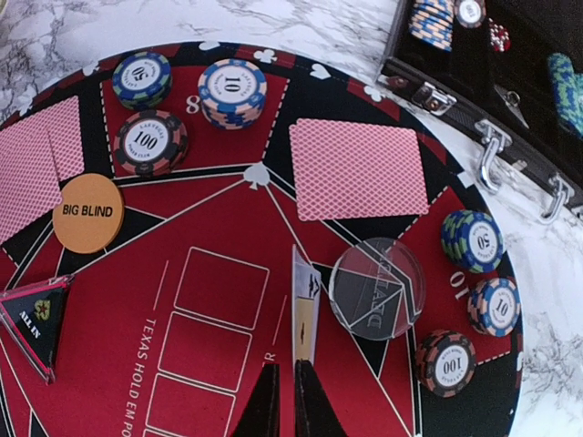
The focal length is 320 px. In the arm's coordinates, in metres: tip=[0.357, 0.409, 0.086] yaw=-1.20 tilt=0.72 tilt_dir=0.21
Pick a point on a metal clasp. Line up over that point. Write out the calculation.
Metal clasp: at (496, 140)
Spot straight below the gripper: (267, 343)
Error right in the image ≈ 0.169 m
Error up in the image ≈ 0.129 m
Image right, in the arm's axes = (cos(yaw), sin(yaw)) = (cos(-1.20), sin(-1.20)) = (0.362, -0.932)
Image up, in the arm's axes = (-sin(yaw), cos(yaw)) = (0.932, 0.362)
Move = error right × image right + error up × image up = 0.169 × (0.362, -0.932) + 0.129 × (0.932, 0.362) = (0.181, -0.111) m
Goal = tip + move = (0.357, 0.409) + (0.181, -0.111) = (0.538, 0.298) m
Length of the move = √(0.181² + (-0.111)²) = 0.212 m
Lined up before moving (within 0.02 m)? 0.212 ≥ 0.02, so no
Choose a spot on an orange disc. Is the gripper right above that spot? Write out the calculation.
Orange disc: at (87, 218)
Spot straight below the gripper: (267, 343)
Error right in the image ≈ -0.106 m
Error up in the image ≈ 0.066 m
Image right, in the arm's axes = (cos(yaw), sin(yaw)) = (cos(-1.20), sin(-1.20)) = (0.362, -0.932)
Image up, in the arm's axes = (-sin(yaw), cos(yaw)) = (0.932, 0.362)
Move = error right × image right + error up × image up = -0.106 × (0.362, -0.932) + 0.066 × (0.932, 0.362) = (0.023, 0.123) m
Goal = tip + move = (0.357, 0.409) + (0.023, 0.123) = (0.380, 0.532) m
Length of the move = √(0.023² + 0.123²) = 0.125 m
Lined up (within 0.02 m)? 0.125 ≥ 0.02, so no
